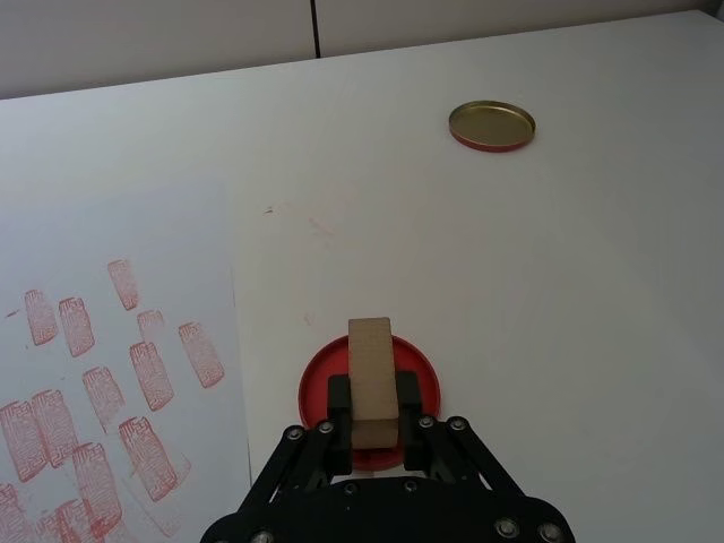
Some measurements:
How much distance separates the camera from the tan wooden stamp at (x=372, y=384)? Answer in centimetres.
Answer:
16.9
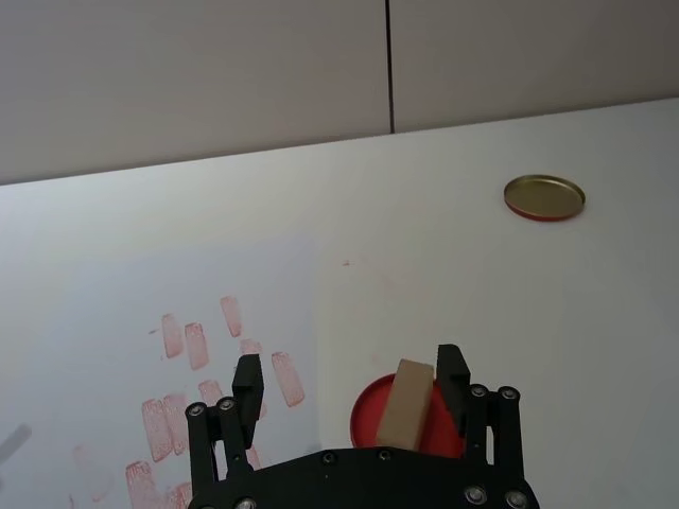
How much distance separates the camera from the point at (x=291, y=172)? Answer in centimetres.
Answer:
43.8
